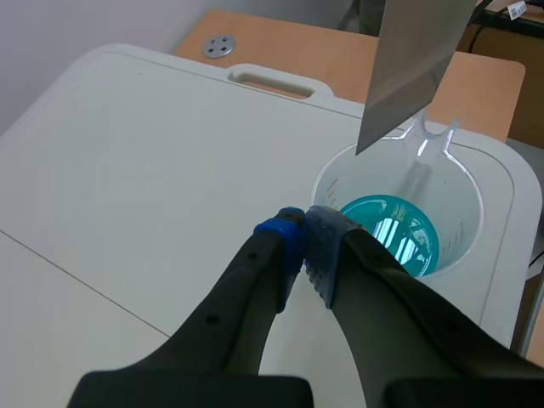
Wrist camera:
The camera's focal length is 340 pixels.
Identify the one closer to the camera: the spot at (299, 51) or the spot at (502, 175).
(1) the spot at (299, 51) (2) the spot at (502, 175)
2
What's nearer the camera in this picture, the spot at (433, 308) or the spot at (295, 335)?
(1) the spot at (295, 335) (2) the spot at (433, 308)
2
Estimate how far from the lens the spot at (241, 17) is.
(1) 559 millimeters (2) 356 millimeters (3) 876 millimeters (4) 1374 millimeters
3
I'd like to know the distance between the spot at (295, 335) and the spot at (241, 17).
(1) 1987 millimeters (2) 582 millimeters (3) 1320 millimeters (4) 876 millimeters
4
